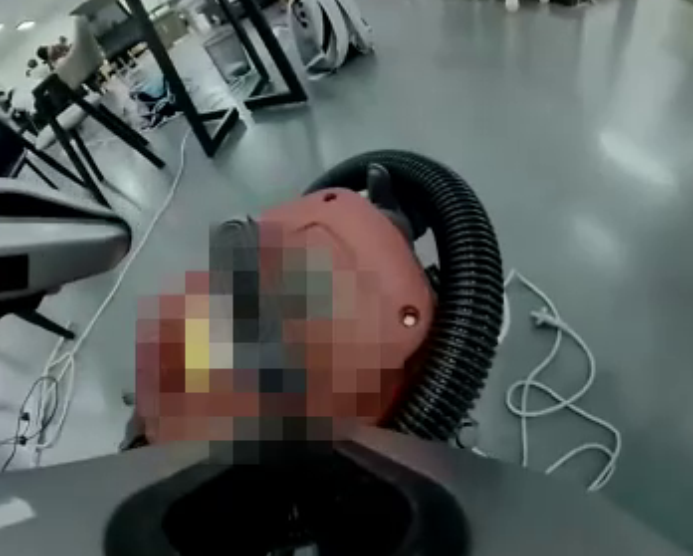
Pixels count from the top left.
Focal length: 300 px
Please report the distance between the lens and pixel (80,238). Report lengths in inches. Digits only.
4.7
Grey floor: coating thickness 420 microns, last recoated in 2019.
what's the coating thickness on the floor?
420 microns
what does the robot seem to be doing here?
It looks like it's reaching for or handling a red vacuum-like machine on the floor, though the middle is pixelated.
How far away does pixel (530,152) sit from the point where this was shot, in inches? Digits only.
31.6
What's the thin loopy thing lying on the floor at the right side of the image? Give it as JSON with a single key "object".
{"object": "white cable"}
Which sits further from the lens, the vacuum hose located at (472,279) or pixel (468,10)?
pixel (468,10)
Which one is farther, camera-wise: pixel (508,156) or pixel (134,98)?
pixel (134,98)
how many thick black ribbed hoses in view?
Just one
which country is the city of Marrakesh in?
Marrakesh is in Morocco.
